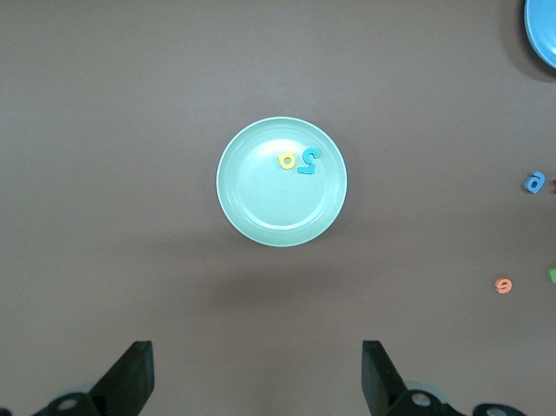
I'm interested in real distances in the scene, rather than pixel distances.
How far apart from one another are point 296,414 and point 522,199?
0.54 meters

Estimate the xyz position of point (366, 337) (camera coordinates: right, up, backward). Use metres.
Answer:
(0.154, -0.224, -0.606)

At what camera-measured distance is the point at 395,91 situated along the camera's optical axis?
0.55m

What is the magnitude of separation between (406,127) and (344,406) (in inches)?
19.57

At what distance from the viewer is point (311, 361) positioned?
60.9 centimetres

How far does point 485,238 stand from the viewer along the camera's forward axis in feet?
1.94

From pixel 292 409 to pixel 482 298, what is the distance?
38.7cm

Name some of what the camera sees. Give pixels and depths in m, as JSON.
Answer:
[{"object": "green plate", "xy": [260, 206], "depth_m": 0.562}]

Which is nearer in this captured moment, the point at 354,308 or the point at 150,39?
the point at 150,39

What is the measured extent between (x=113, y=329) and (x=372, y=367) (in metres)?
0.57

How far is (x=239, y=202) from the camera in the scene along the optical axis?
0.56m

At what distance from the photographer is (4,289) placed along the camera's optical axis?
1.872ft

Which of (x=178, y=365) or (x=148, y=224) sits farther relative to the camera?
(x=178, y=365)

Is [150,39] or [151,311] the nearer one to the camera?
[150,39]

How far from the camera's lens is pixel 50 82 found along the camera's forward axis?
52.9cm

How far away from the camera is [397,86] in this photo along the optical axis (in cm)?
54.8

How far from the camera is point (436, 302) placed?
0.60 metres

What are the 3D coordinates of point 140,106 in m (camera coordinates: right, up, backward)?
(-0.209, 0.154, -0.539)
